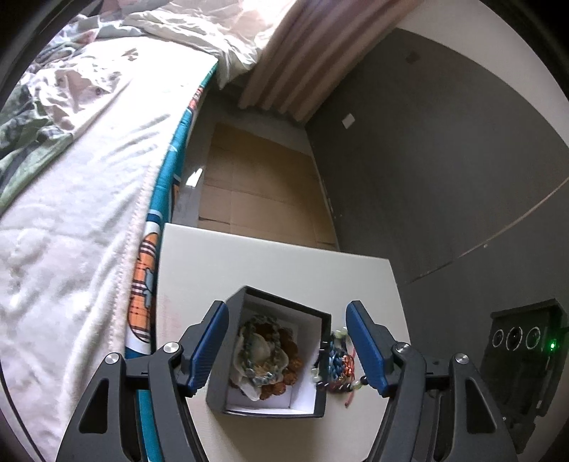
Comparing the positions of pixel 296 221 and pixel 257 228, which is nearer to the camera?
pixel 257 228

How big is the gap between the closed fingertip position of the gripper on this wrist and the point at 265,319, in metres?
0.097

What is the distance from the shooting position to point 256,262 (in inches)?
10.89

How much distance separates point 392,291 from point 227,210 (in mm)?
671

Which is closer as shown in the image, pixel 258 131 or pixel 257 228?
pixel 257 228

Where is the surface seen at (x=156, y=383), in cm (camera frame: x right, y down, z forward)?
(-4.3, 4.5, 5.3)

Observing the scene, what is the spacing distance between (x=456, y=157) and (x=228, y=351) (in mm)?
929

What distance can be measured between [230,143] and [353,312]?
3.765ft

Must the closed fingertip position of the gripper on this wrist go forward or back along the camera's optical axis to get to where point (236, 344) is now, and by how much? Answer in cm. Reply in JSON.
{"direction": "forward", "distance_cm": 4.7}

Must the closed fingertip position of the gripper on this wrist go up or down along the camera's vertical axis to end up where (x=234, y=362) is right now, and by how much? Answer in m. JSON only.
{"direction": "down", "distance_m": 0.068}

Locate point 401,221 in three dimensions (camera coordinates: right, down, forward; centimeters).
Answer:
(47.1, -10.3, 80.7)

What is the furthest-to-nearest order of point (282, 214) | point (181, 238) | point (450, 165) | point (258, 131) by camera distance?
point (258, 131) > point (282, 214) > point (450, 165) > point (181, 238)

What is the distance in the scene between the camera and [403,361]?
0.066 meters

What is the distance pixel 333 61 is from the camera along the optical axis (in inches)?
40.29

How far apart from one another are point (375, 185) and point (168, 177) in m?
0.916

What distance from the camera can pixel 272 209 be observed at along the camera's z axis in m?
0.973

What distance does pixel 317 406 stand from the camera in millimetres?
175

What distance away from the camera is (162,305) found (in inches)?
7.45

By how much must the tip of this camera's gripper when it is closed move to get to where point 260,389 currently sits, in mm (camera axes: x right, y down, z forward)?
(-25, 105, 50)

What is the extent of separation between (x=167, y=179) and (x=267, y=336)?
0.249 meters

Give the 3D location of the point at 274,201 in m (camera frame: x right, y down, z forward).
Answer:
(-0.054, -0.211, 1.004)

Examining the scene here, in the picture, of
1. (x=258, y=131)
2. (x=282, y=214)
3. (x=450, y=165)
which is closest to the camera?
(x=450, y=165)

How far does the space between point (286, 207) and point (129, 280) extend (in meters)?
0.889

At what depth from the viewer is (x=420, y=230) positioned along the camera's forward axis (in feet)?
2.383

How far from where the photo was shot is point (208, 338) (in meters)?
0.083

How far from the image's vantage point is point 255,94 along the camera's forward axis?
3.722 feet

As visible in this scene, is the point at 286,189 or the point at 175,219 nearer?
the point at 175,219
